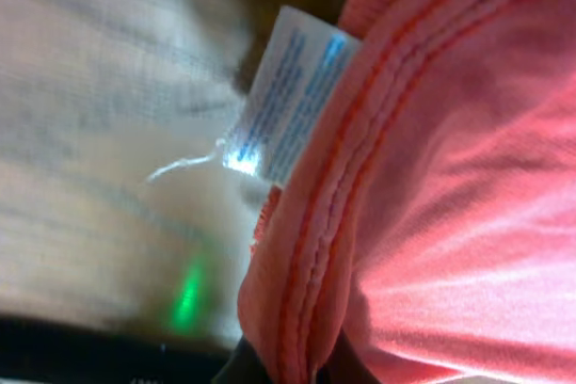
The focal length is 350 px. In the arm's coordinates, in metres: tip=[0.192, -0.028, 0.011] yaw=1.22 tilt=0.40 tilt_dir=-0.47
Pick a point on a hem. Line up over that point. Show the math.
Hem: at (313, 245)
Going straight down, the gripper lands at: (295, 236)
Offset right in the picture: about 0.005 m
Offset up in the picture: about 0.031 m (measured in the arm's xy plane; from this camera angle, the point appears below the landing spot)
Picture right, in the arm's axes = (cos(yaw), sin(yaw)) = (cos(1.22), sin(1.22)) = (0.344, 0.939)
Picture up, in the arm's axes = (-sin(yaw), cos(yaw)) = (-0.939, 0.344)
Move = offset right * picture right + offset up * picture up = 0.005 * (0.344, 0.939) + 0.031 * (-0.939, 0.344) = (-0.027, 0.015) m
Target = tip + move = (0.192, -0.028) + (-0.027, 0.015) = (0.165, -0.013) m
Length of the move = sqrt((-0.027)^2 + 0.015^2) = 0.031 m
Lined up before moving (within 0.02 m)? 0.031 >= 0.02, so no
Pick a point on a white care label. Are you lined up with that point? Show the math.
White care label: at (285, 96)
Going straight down, the gripper lands at: (295, 236)
Offset right in the picture: about -0.003 m
Offset up in the picture: about 0.053 m
Picture right, in the arm's axes = (cos(yaw), sin(yaw)) = (cos(1.22), sin(1.22)) = (0.344, 0.939)
Picture up, in the arm's axes = (-sin(yaw), cos(yaw)) = (-0.939, 0.344)
Move = offset right * picture right + offset up * picture up = -0.003 * (0.344, 0.939) + 0.053 * (-0.939, 0.344) = (-0.051, 0.015) m
Target = tip + move = (0.192, -0.028) + (-0.051, 0.015) = (0.141, -0.013) m
Length of the move = sqrt((-0.051)^2 + 0.015^2) = 0.053 m
Lined up (within 0.02 m)? 0.053 >= 0.02, so no
